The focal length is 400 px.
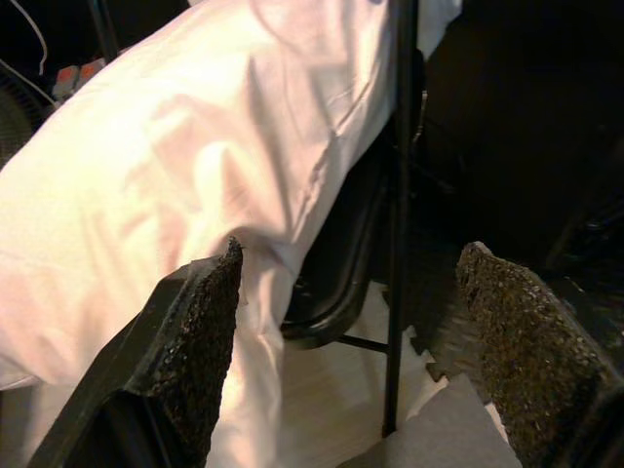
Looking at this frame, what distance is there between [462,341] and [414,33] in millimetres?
582

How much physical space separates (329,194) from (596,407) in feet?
0.840

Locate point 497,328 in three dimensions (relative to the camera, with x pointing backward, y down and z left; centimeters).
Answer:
(-8.4, 2.1, -4.0)

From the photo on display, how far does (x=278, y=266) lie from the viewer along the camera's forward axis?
0.257 meters

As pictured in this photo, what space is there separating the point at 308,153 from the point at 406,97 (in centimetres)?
15.1

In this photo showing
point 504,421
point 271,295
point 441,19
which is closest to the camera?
point 504,421

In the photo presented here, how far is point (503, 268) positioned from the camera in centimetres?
8.5

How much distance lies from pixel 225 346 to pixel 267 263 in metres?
0.154

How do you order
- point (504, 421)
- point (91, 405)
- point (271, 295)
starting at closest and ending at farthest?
1. point (91, 405)
2. point (504, 421)
3. point (271, 295)

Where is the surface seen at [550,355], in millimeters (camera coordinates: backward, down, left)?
(-69, 22, -42)

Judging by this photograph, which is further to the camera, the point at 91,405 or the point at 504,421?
the point at 504,421

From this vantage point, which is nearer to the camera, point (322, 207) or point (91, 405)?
point (91, 405)

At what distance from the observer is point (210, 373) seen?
0.080 meters

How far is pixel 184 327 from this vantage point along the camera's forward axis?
0.069m

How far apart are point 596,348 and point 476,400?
74.1 centimetres

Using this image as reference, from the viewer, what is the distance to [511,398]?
0.080 meters

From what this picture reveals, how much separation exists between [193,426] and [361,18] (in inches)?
13.89

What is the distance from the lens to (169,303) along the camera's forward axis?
73 mm

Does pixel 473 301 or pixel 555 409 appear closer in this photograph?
pixel 555 409

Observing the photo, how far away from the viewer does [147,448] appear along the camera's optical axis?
0.063 m

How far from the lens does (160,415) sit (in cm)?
6.1

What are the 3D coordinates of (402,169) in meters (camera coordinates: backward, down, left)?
(-0.417, -0.065, -0.096)

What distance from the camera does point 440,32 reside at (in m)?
0.438
